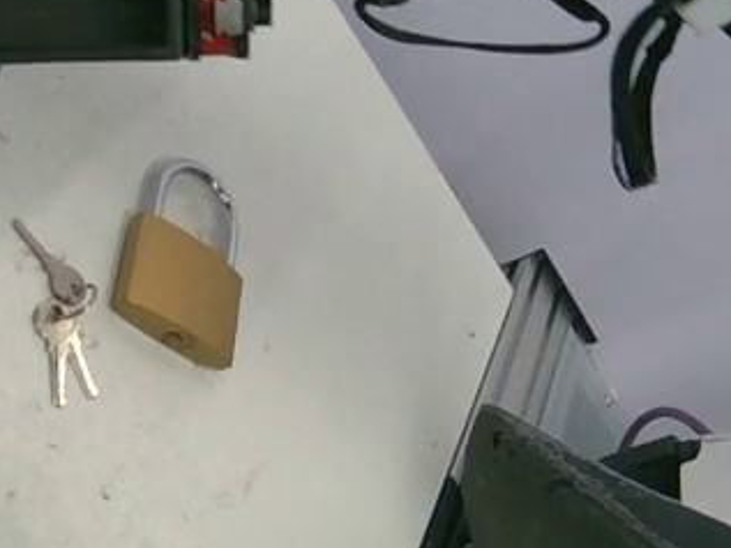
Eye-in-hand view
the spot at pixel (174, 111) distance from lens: 51 centimetres
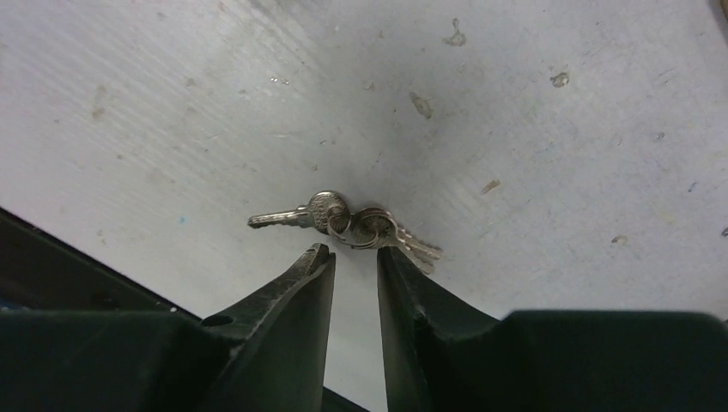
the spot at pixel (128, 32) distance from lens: 12 centimetres
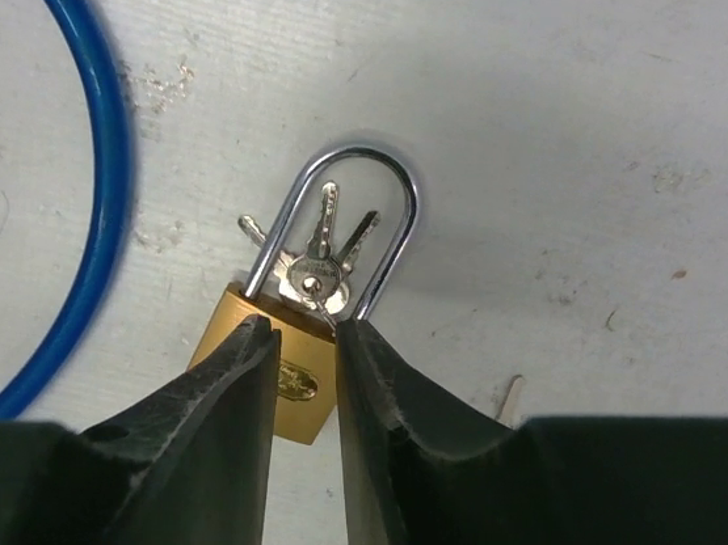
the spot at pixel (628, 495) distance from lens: 3 centimetres
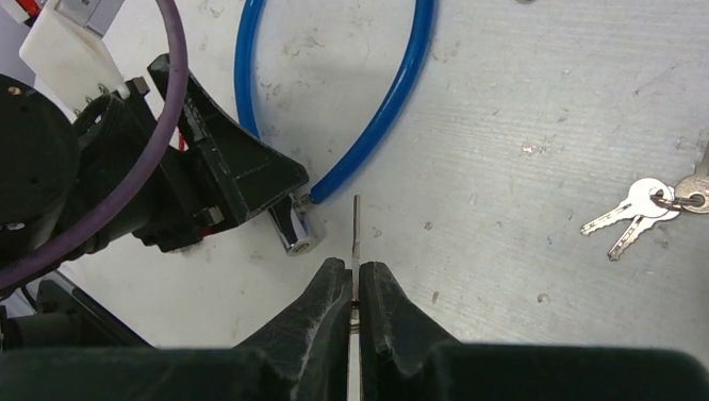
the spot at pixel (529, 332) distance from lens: 25 centimetres
